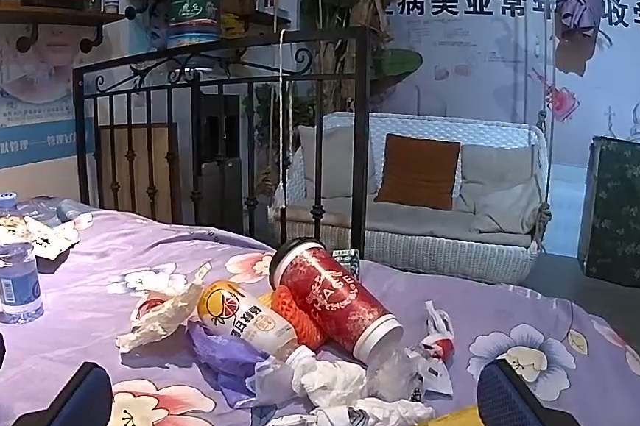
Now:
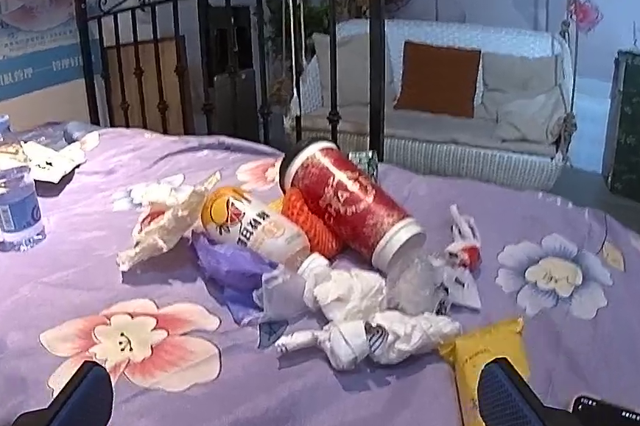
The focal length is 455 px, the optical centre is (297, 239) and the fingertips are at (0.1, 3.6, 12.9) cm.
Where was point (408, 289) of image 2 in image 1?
[386, 379]
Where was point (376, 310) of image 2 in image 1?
[358, 397]
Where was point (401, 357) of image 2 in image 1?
out of view
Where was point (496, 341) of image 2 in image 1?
[464, 424]
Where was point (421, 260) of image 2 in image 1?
[398, 353]
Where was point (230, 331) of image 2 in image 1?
[224, 413]
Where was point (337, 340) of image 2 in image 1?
[323, 422]
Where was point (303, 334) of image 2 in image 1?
[292, 417]
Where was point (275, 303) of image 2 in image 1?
[266, 389]
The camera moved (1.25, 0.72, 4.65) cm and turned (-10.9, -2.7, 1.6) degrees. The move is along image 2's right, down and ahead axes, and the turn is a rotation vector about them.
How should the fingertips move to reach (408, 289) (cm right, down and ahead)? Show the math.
In image 1: (386, 379)
Lens distortion: small
Corrected for the turn = (386, 379) rotated by (10.9, 2.7, -1.6) degrees = (407, 287)
Disparity in y = 287 − 289 = -2 px, too small to triangulate
Estimated depth ≈ 36.7 cm
Right of the camera ≈ 9.2 cm
Down from the camera ≈ 4.1 cm
Offset = (right, down, depth) − fingertips = (9.2, 4.1, 36.7) − (0.1, 3.6, 12.9) = (9.1, 0.5, 23.8) cm
Would closing now pinch that exact spot? no
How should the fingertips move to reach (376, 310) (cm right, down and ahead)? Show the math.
In image 1: (358, 397)
Lens distortion: small
Corrected for the turn = (358, 397) rotated by (10.9, 2.7, -1.6) degrees = (380, 304)
Disparity in y = 304 − 310 = -6 px, too small to triangulate
Estimated depth ≈ 34.8 cm
Right of the camera ≈ 6.2 cm
Down from the camera ≈ 5.5 cm
Offset = (right, down, depth) − fingertips = (6.2, 5.5, 34.8) − (0.1, 3.6, 12.9) = (6.1, 1.9, 21.9) cm
Would closing now pinch that exact spot? no
